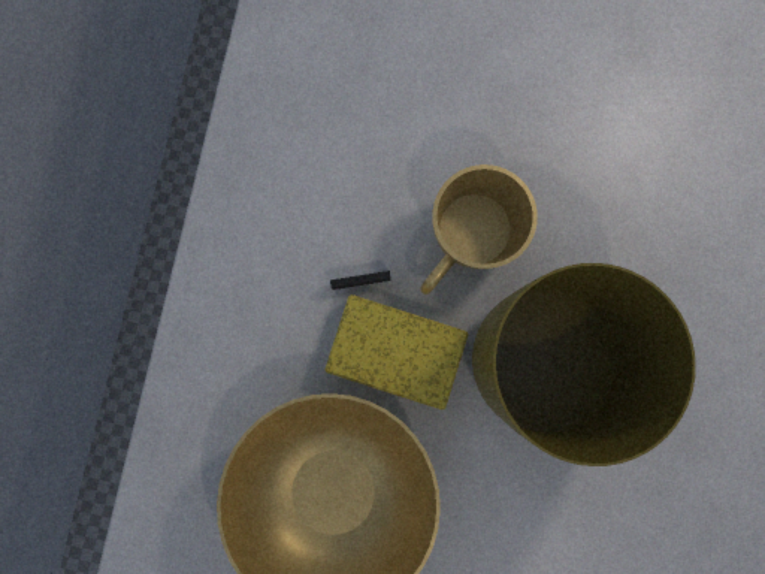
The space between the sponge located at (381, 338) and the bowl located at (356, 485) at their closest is 0.8 in.
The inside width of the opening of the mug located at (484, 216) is 3.0 in.
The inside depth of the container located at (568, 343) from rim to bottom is 6.0 in.
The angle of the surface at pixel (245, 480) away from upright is 33 degrees.
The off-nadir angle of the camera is 5 degrees.
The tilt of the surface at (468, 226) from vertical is 90 degrees.
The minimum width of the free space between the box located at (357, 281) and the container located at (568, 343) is 3.5 in.
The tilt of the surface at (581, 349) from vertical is 90 degrees.
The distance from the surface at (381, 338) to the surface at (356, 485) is 5.2 in.
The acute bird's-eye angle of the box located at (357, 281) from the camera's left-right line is 9 degrees.
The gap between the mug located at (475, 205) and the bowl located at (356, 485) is 4.0 in.
